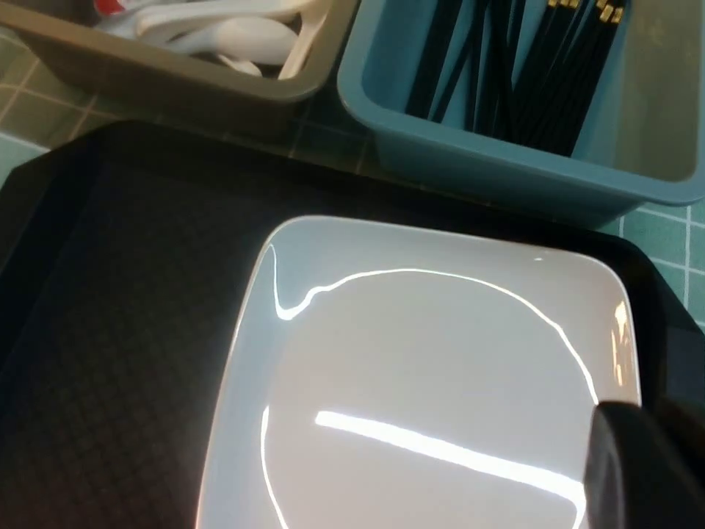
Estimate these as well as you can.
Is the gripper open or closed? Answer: I can't tell, because only a dark part at the right edge is in view.
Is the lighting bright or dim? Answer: Dim, with bright reflections
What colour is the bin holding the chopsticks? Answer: The bin is blue.
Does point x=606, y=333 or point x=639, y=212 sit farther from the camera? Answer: Point x=639, y=212
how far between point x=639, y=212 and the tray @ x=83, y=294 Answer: 38.0 cm
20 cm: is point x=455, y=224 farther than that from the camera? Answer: Yep
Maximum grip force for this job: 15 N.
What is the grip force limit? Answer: 15 N
